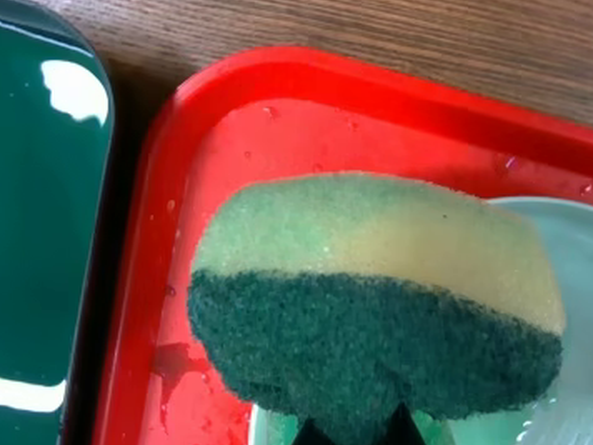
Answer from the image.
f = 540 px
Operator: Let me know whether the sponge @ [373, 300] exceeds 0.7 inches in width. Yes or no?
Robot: yes
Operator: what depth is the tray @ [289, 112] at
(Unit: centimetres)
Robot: roughly 18.2 centimetres
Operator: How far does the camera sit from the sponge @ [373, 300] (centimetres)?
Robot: roughly 7.8 centimetres
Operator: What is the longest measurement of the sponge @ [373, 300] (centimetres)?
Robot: roughly 5.7 centimetres
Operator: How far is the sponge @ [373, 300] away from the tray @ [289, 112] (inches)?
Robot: roughly 4.7 inches
